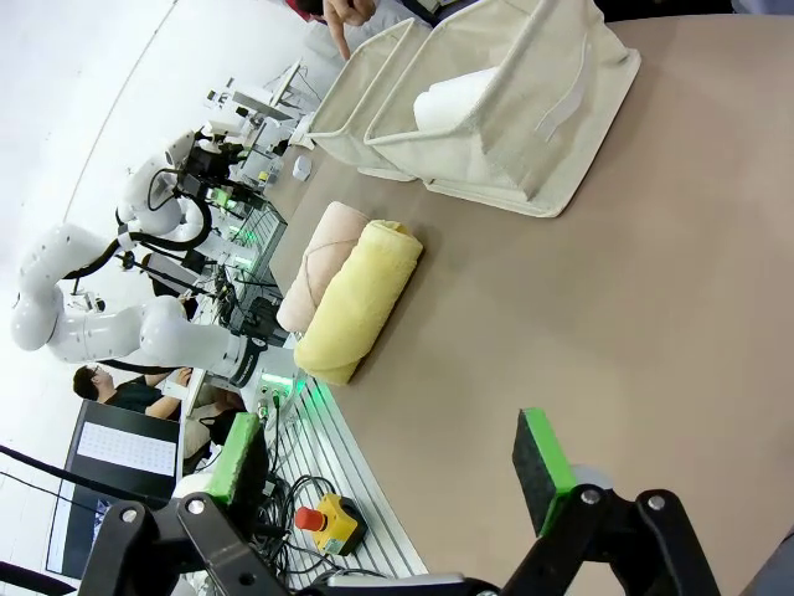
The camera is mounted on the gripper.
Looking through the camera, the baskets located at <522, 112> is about 34 centimeters away.
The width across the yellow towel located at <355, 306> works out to 9 centimeters.
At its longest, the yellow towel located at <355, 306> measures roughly 23 centimeters.
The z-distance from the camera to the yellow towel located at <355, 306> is 54 centimeters.
